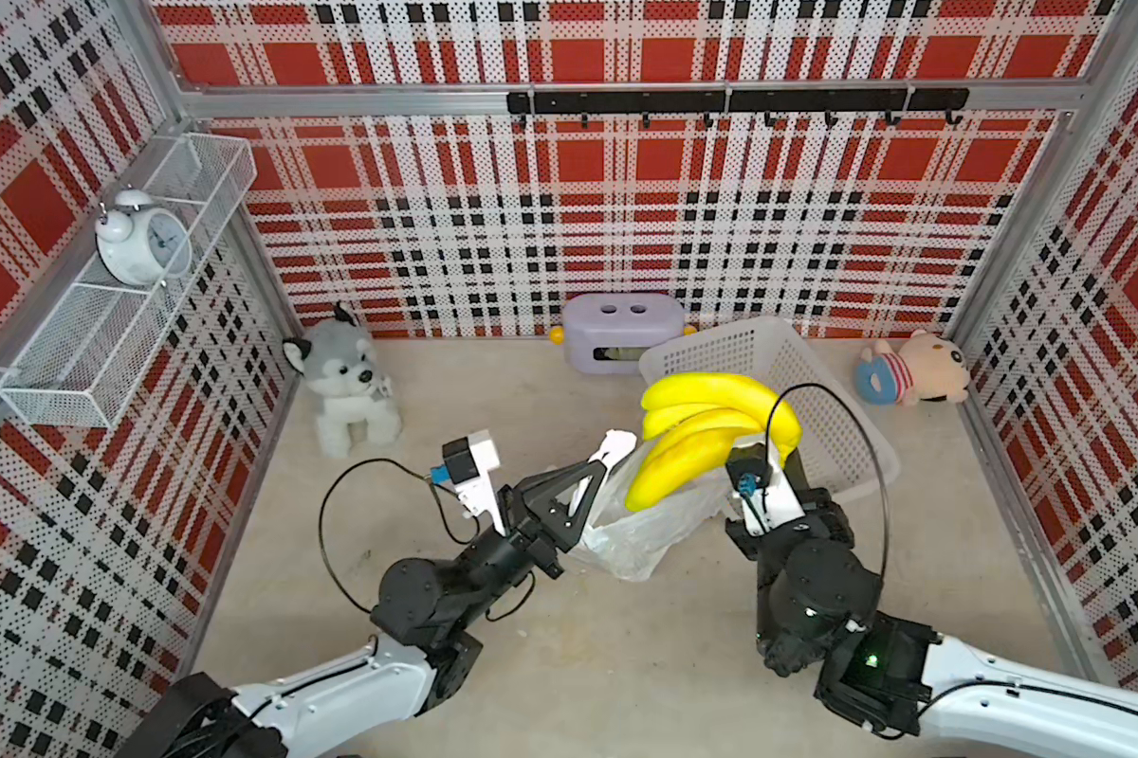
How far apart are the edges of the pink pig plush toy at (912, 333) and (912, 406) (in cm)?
13.0
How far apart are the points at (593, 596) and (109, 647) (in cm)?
57.1
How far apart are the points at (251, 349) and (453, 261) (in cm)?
35.7
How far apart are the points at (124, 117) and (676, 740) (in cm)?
99.7
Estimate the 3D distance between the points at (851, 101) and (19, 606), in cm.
109.6
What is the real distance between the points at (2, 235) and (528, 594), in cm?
60.8
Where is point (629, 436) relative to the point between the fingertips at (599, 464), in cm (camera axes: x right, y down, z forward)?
2.7, -2.7, -0.9
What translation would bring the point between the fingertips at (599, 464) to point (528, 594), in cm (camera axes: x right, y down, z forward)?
-7.0, 13.0, 3.0
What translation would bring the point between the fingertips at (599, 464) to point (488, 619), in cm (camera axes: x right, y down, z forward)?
-11.1, 15.8, 4.1
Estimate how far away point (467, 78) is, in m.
0.909
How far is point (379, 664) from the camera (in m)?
0.577
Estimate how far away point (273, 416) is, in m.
1.192
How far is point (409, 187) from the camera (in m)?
1.038
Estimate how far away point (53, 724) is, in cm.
71.2
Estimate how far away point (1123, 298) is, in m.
0.891
